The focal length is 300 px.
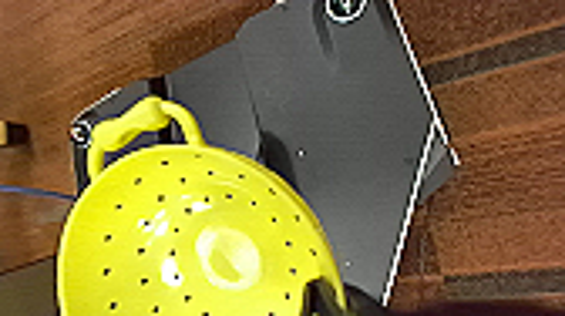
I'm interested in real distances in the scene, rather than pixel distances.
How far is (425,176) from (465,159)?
30.5 cm

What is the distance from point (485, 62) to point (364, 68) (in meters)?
0.351

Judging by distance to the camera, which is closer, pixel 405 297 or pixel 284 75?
pixel 284 75

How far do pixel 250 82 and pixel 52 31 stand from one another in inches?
37.51

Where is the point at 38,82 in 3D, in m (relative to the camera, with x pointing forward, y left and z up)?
(1.042, 0.835, 0.260)

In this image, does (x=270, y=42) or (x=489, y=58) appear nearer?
(x=270, y=42)

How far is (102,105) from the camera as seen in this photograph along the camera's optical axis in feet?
2.005

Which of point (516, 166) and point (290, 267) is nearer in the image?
point (290, 267)

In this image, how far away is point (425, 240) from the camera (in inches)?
25.59

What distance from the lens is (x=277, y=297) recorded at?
0.139 meters

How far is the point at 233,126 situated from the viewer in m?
0.488

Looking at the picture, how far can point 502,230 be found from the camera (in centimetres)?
59.5

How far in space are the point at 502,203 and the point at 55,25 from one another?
4.435ft

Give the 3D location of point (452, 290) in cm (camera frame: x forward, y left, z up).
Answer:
(64.0, -36.0, -28.1)

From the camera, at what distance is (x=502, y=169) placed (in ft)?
1.920

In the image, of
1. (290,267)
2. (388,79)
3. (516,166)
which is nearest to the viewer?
(290,267)

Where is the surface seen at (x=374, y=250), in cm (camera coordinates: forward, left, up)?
(37.6, -11.5, -11.5)

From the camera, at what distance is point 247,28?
1.495ft

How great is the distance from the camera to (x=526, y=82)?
0.563 metres

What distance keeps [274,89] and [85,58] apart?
2.697ft

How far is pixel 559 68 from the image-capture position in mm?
545

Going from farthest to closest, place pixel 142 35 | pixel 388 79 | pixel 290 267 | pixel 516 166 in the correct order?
pixel 142 35, pixel 516 166, pixel 388 79, pixel 290 267

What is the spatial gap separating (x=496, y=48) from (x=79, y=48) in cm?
113.6
